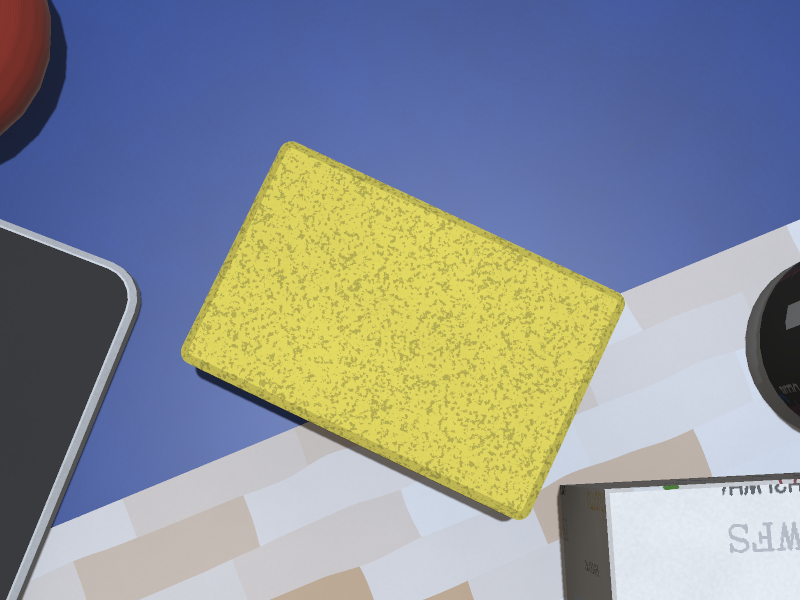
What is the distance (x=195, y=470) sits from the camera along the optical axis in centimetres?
35.2

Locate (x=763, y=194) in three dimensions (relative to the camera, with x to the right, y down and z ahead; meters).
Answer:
(0.094, -0.027, 0.361)

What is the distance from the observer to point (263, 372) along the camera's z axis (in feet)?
1.030

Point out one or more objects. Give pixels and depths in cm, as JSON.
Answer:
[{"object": "sponge", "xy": [404, 329], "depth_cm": 31.5}]

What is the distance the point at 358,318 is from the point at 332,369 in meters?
0.013

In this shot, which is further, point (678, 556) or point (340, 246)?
point (340, 246)

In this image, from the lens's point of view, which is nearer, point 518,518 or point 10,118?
point 518,518

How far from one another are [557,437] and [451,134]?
0.092m

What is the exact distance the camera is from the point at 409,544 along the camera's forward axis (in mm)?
350

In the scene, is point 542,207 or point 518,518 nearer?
point 518,518

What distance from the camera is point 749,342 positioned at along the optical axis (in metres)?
0.351

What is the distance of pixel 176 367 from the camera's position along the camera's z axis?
0.356m

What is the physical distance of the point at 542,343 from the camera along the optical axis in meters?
0.315

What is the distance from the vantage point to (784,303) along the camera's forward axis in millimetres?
322

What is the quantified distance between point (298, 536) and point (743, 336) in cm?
12.4

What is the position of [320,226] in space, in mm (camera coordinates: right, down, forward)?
(-18, -17, 318)

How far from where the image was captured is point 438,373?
1.030 ft

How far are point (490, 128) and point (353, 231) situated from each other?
64 mm
